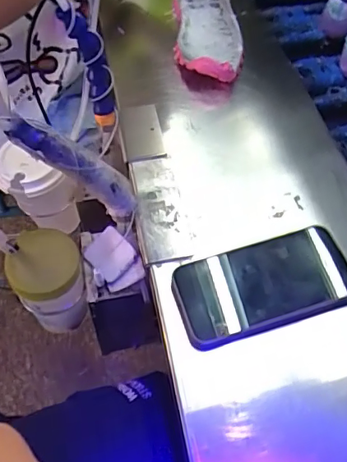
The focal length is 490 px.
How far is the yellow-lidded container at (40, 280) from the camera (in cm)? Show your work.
Opposite edges: (49, 229), (49, 332)
Real size: about 11.5 cm
Size in the image = 332 - 229 = 103 px
Depth = focal length * real size / size in the image = 490 * 11.5 / 103 = 54.7 cm
